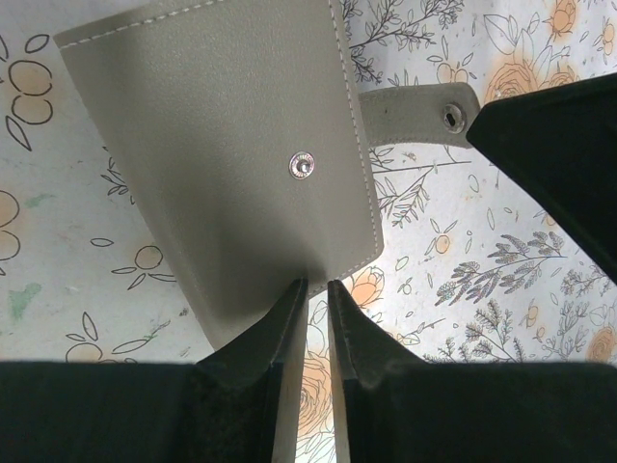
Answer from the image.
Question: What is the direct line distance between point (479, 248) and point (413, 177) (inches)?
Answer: 2.5

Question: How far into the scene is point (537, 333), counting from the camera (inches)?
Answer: 10.1

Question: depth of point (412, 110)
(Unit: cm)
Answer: 13.7

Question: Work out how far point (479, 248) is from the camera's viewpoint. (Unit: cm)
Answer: 21.2

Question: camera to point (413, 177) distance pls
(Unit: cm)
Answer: 18.0

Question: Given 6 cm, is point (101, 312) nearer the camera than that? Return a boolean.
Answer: False

